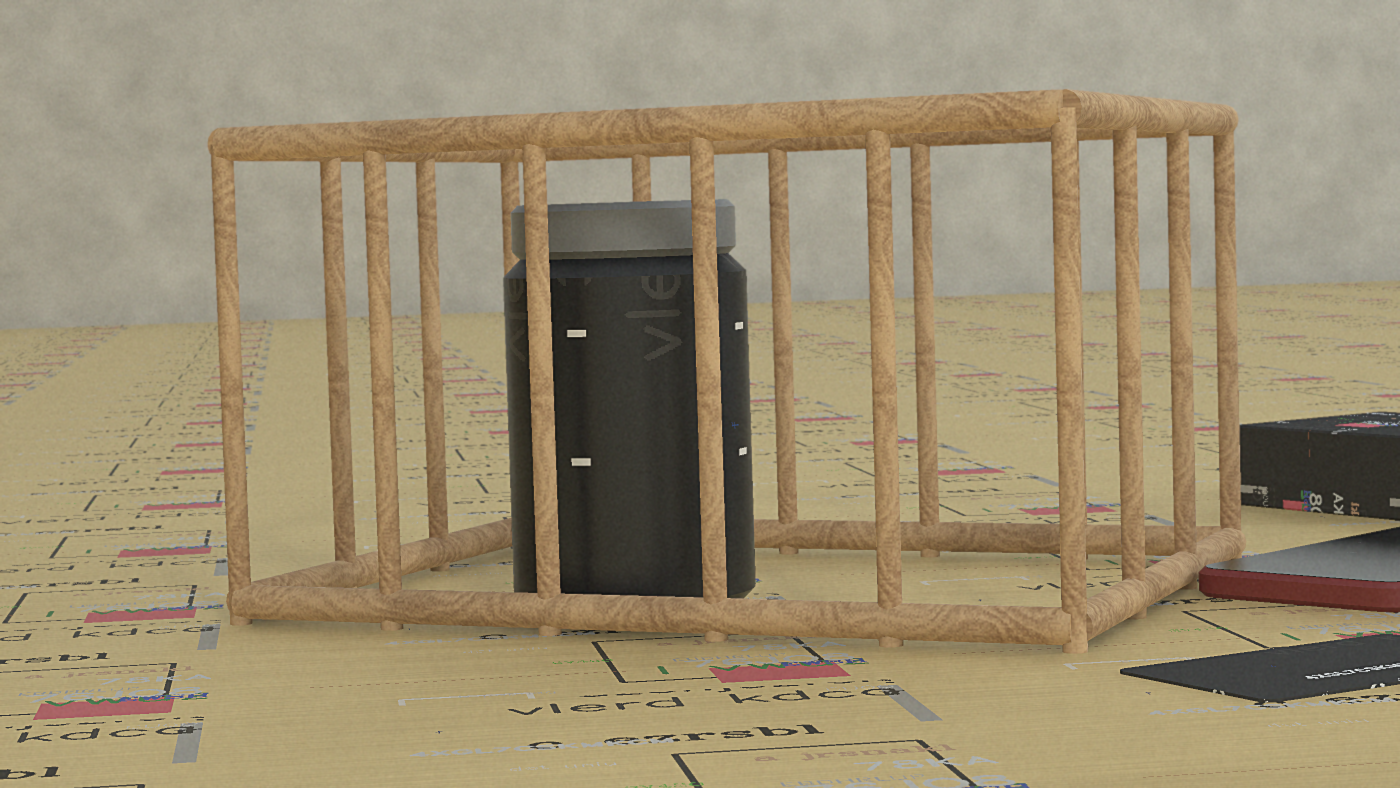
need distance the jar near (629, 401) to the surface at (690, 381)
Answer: 18 mm
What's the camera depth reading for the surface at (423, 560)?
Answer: 892 mm
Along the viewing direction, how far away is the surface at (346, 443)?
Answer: 852 mm
